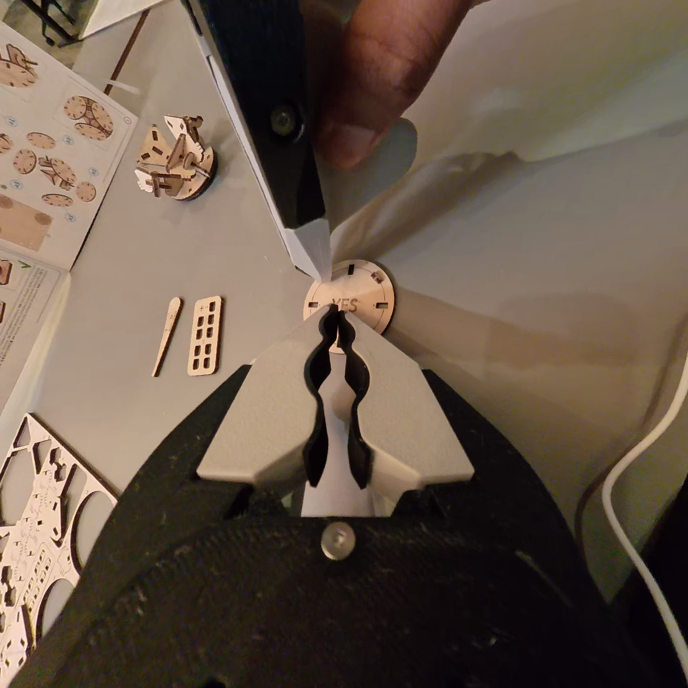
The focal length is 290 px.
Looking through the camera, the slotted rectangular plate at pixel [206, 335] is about 19 cm away.
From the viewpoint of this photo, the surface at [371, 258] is 16 cm away.
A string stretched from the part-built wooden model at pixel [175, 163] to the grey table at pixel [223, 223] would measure 5 cm.
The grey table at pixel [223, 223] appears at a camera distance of 22 cm.
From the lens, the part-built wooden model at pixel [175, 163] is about 21 cm away.
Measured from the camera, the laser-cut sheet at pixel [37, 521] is 22 cm away.
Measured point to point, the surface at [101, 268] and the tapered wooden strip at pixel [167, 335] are 14 cm apart.
